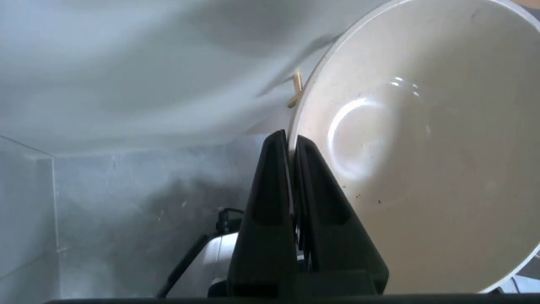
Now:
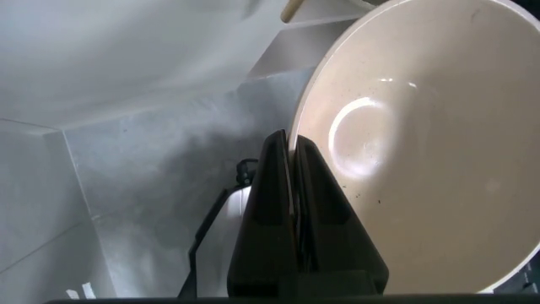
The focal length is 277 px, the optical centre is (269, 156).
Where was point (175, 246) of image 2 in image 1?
[138, 290]
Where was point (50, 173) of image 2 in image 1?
[33, 198]
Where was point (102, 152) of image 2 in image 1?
[86, 184]
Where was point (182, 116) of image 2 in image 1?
[172, 159]
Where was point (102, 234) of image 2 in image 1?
[65, 269]
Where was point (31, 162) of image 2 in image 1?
[21, 185]
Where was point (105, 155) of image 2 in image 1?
[88, 187]
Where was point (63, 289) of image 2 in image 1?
out of view
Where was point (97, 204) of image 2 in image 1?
[68, 236]
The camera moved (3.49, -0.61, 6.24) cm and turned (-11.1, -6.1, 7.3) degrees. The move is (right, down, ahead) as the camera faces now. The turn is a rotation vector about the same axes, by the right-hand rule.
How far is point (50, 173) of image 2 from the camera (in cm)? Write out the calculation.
In image 1: (33, 198)
Lens distortion: small
With the camera's turn undone = (33, 198) rotated by (11.1, 6.1, -7.3) degrees = (87, 168)
Parallax in x = 87 - 50 = 37 px
Pixels from centre = 87 - 269 = -182 px
Depth = (focal length · move right - pixels from centre · move ahead) / parallax = (277 · 3.49 - (-182) · 6.24) / 37 = (966.73 - (-1135.68)) / 37 = 2102.41 / 37 = 56.8 cm
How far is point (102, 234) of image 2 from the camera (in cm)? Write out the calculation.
In image 1: (65, 269)
Lens distortion: small
With the camera's turn undone = (65, 269) rotated by (11.1, 6.1, -7.3) degrees = (128, 225)
Parallax in x = 128 - 102 = 26 px
Pixels from centre = 128 - 269 = -141 px
Depth = (focal length · move right - pixels from centre · move ahead) / parallax = (277 · 3.49 - (-141) · 6.24) / 26 = (966.73 - (-879.84)) / 26 = 1846.57 / 26 = 71.0 cm
